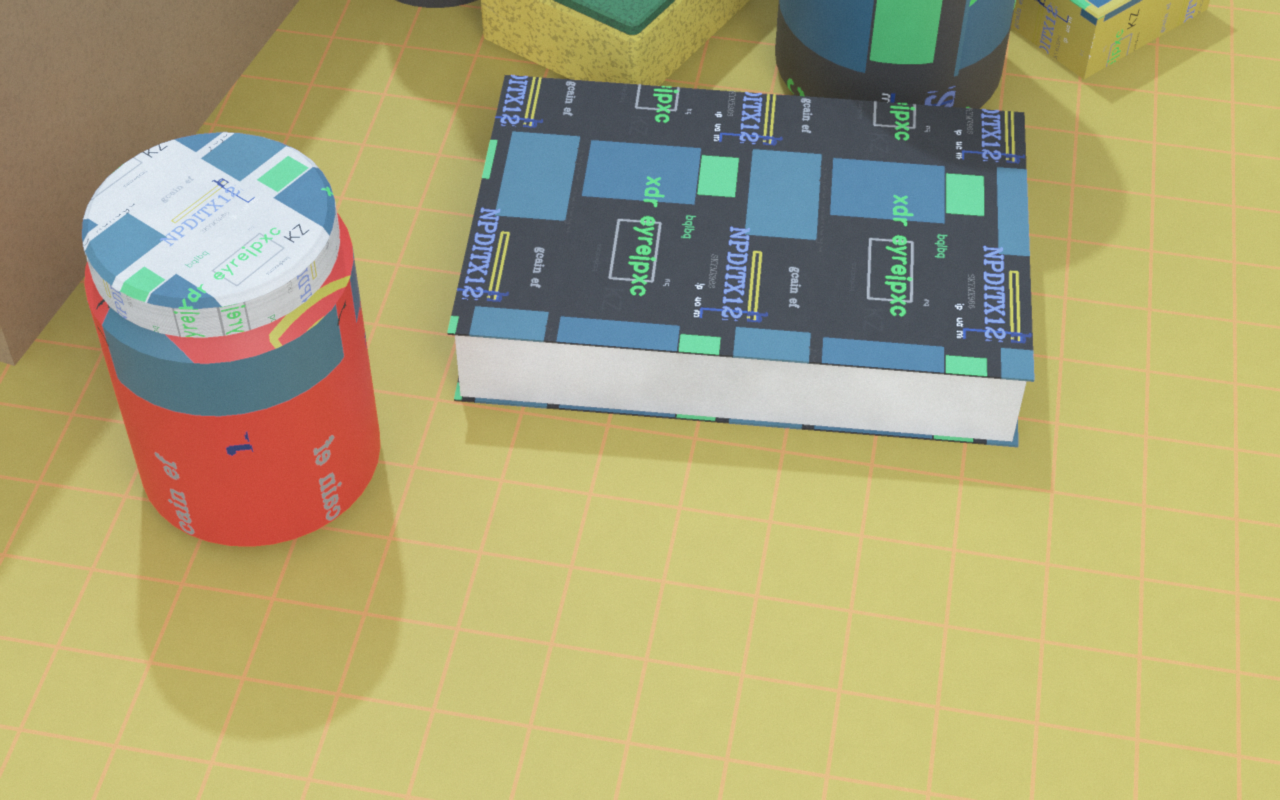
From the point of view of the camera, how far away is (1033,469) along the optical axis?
620 millimetres

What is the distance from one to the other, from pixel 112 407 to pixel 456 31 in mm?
213

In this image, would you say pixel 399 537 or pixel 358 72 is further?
pixel 358 72

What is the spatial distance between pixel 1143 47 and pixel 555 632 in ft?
1.127

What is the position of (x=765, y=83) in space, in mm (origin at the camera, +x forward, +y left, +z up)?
(738, -47, 118)

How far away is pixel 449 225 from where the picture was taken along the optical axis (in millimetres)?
689

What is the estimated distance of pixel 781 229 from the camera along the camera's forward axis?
2.106 feet

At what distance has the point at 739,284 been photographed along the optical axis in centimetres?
62.6

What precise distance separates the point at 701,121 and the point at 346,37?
6.30 inches

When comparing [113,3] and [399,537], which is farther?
[113,3]

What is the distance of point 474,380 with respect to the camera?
630mm

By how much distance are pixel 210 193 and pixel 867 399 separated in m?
0.211

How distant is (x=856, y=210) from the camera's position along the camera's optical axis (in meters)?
0.648

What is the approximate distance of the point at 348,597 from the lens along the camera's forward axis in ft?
1.925

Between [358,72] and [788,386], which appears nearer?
[788,386]

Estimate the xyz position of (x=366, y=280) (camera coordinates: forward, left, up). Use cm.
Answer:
(67.1, 9.3, 4.0)

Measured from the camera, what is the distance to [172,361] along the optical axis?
529 mm

